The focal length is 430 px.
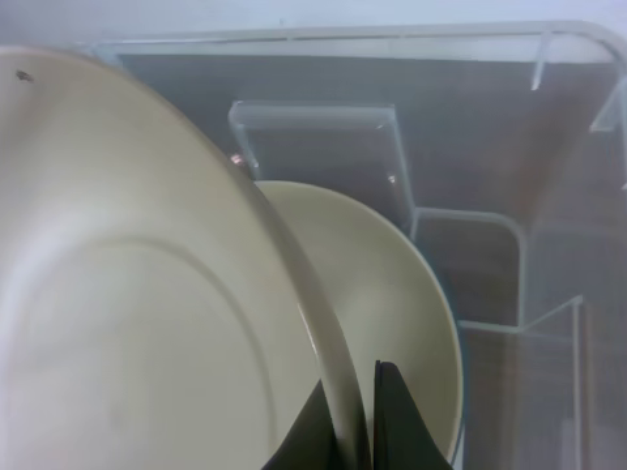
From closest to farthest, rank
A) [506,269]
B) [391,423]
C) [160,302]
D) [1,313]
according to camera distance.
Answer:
[391,423]
[160,302]
[1,313]
[506,269]

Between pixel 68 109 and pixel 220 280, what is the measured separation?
0.079 metres

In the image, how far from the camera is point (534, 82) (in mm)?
173

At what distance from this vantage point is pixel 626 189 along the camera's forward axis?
0.131 metres

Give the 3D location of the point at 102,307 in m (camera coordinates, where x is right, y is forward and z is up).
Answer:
(-0.076, 0.160, -0.026)

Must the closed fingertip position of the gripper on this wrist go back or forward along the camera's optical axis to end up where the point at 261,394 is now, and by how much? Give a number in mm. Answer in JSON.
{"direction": "forward", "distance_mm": 39}

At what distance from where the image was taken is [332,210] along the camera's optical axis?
0.694ft

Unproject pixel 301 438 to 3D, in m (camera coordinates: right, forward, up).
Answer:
(-0.002, 0.063, -0.030)

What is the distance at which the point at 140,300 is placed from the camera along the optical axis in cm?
15.5

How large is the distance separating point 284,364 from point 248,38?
0.155 metres

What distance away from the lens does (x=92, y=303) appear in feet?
0.532

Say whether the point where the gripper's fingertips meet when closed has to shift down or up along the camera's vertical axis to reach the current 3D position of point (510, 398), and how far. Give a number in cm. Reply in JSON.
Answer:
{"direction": "down", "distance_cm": 5.5}

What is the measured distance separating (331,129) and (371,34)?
0.202 ft

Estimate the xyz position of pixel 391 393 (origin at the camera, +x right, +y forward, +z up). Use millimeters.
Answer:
(14, 77, -29)

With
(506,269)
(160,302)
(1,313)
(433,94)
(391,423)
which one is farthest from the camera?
(506,269)

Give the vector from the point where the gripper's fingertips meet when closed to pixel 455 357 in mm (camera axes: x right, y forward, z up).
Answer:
(50, 75, -16)

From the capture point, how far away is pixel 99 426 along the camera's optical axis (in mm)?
156

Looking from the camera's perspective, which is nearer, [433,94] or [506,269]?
[433,94]

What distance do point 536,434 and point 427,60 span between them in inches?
7.50

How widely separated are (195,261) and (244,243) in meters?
0.022

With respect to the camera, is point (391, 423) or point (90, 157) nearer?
point (391, 423)

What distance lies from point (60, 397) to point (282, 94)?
166mm

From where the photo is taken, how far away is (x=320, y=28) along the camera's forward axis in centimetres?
35.2

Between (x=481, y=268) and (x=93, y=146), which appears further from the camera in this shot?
(x=481, y=268)

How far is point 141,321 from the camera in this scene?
0.154m

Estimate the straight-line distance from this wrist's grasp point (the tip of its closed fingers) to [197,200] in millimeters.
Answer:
81

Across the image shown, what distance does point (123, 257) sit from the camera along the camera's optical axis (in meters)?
0.159
